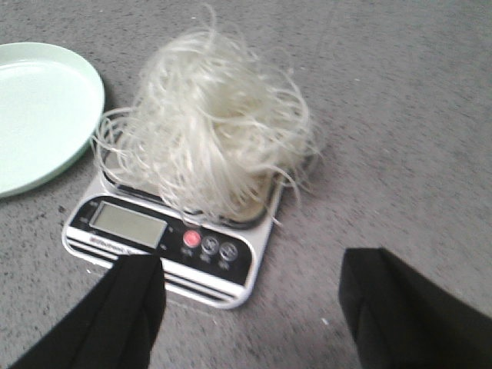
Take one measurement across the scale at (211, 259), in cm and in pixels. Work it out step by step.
Real size ~ 14.8 cm
Opposite edges: (85, 194), (264, 249)
Apparent size = sqrt((264 - 85)**2 + (249 - 194)**2) = 187 px
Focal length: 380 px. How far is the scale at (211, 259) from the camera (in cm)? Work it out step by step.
Distance from the camera = focal length * real size / apparent size = 380 * 14.8 / 187 = 30.1 cm
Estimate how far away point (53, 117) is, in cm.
36.1
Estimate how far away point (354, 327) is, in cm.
10.4
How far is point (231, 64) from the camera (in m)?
0.24
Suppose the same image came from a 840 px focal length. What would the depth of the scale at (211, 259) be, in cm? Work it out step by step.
Distance from the camera = focal length * real size / apparent size = 840 * 14.8 / 187 = 66.5 cm
